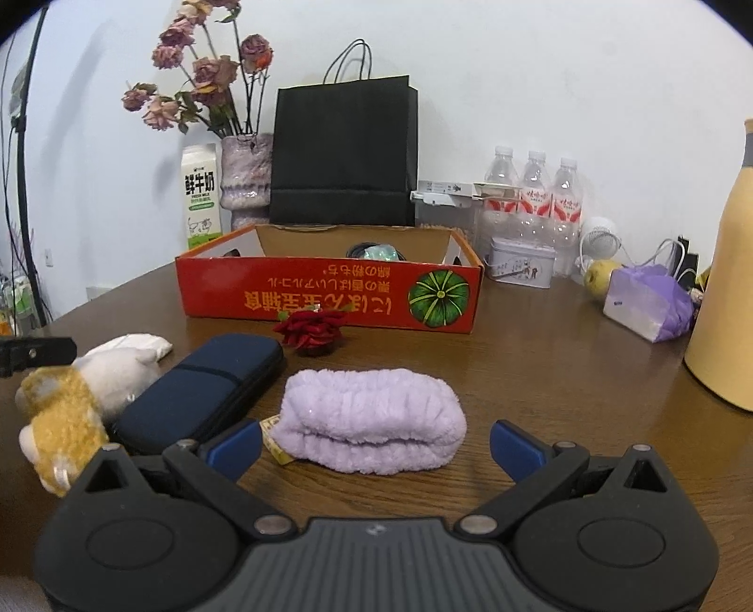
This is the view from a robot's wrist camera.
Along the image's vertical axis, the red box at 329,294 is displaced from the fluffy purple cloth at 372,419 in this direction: up.
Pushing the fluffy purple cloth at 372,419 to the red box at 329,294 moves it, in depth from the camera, farther
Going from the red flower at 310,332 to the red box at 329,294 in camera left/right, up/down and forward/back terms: 7 millimeters to the right, 38 millimeters up and 57 millimeters forward.
